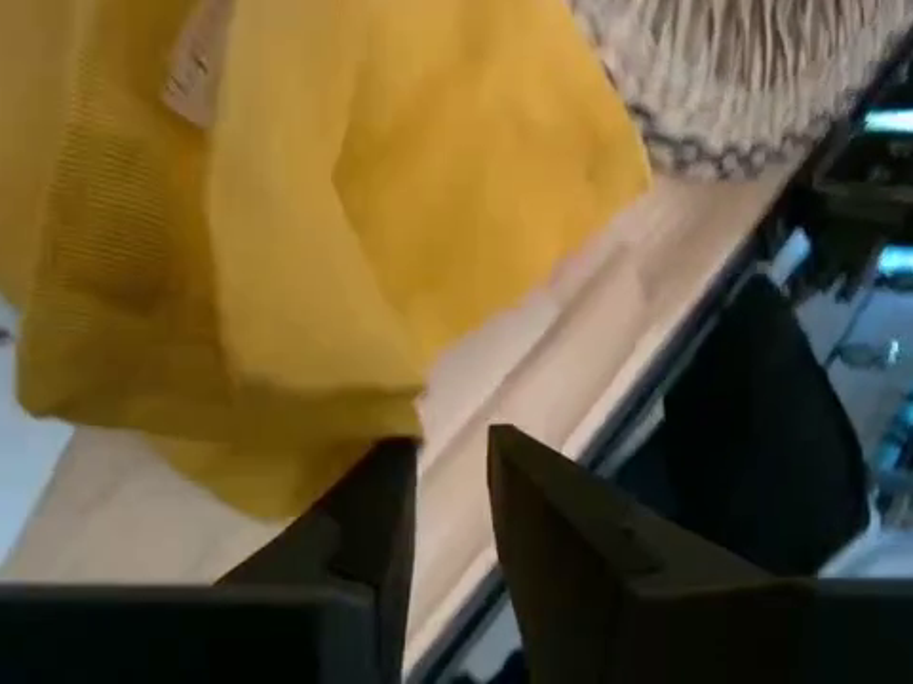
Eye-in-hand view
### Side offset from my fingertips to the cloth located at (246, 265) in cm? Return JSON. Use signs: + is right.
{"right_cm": -3.5}

